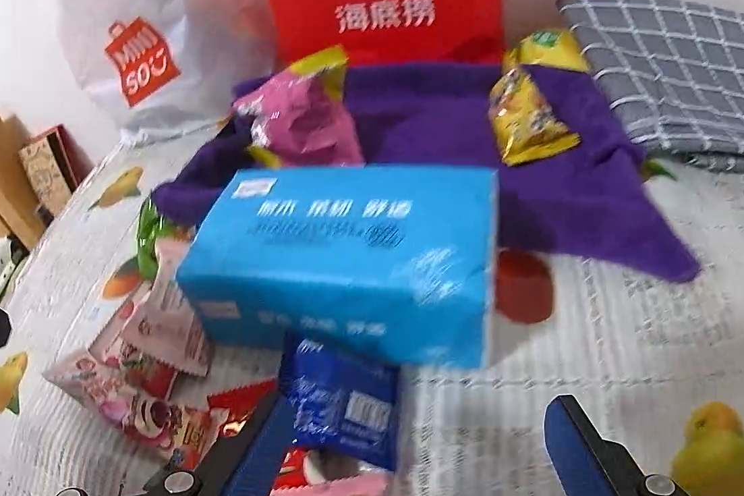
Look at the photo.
Keeping the grey checked cloth seen at (707,86) where it is, which way must the dark blue snack packet be moved to reach it, right or left? -> right
in terms of distance from the camera, is the dark blue snack packet farther or closer than the grey checked cloth seen at (707,86)? -> closer
If the robot picked up the dark blue snack packet, which horizontal direction would it need to carry it to reach the purple towel seen at (580,202)? -> right
